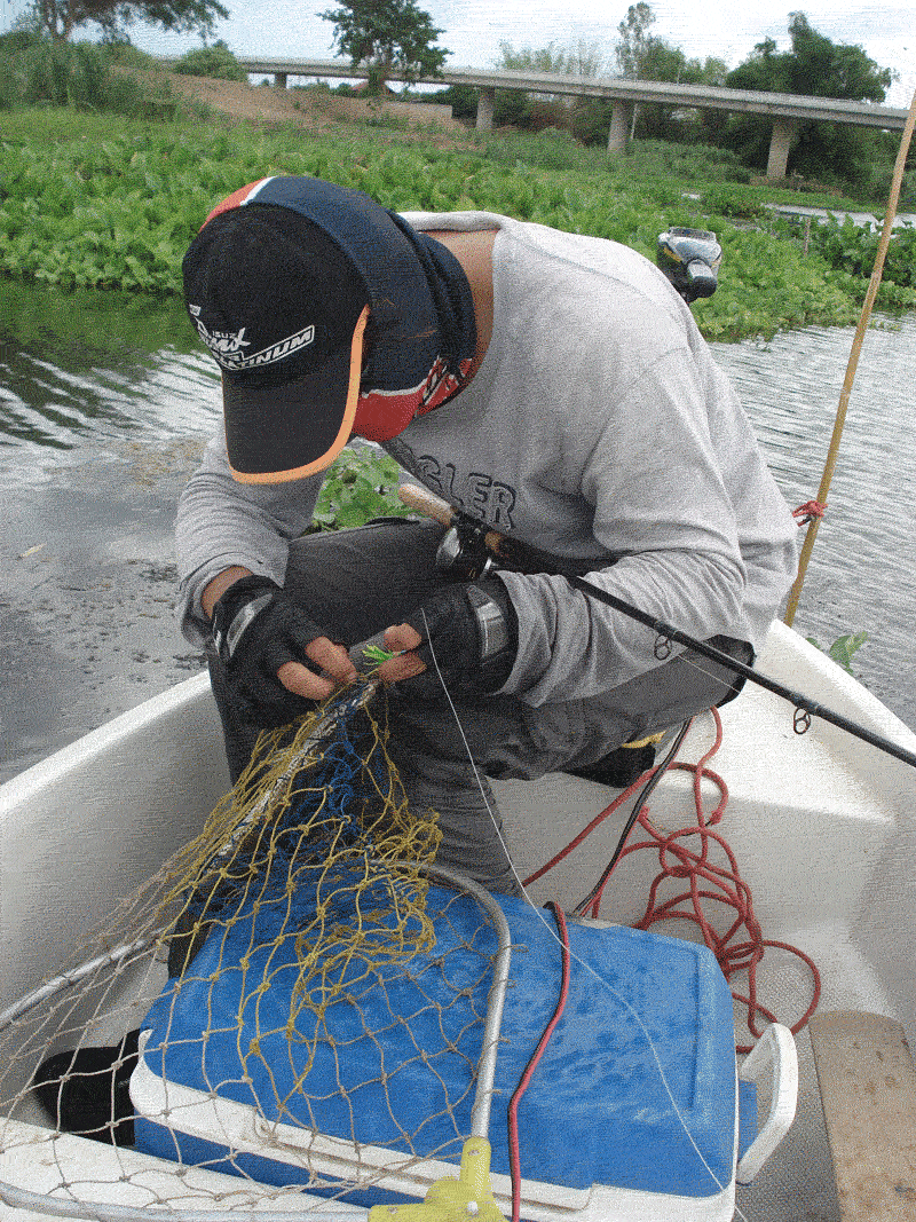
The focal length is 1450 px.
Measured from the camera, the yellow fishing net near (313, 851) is 1.72 metres away.
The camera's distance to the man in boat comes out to 1.82 metres.
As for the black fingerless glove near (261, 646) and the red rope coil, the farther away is the red rope coil.
